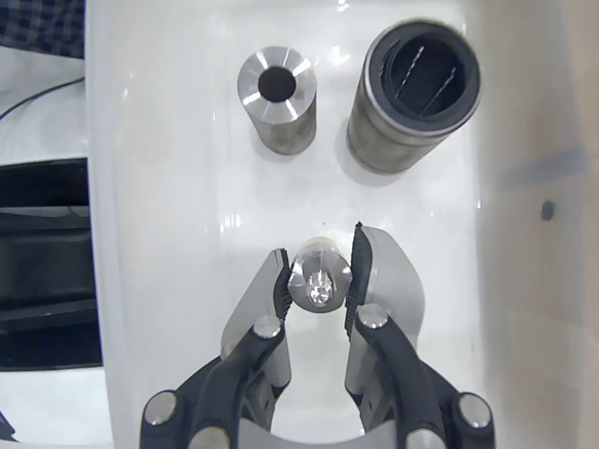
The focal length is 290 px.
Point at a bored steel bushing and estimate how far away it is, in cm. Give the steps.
Location: (277, 101)
Edges: (240, 100), (315, 100)
Size in the image = 315 - 240 = 75 px
Physical size ≈ 3.6 cm
Depth = focal length · physical size / size in the image = 290 · 3.6 / 75 = 13.9 cm
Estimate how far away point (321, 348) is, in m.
0.194
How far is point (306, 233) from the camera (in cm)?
19.1
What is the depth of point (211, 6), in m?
0.180
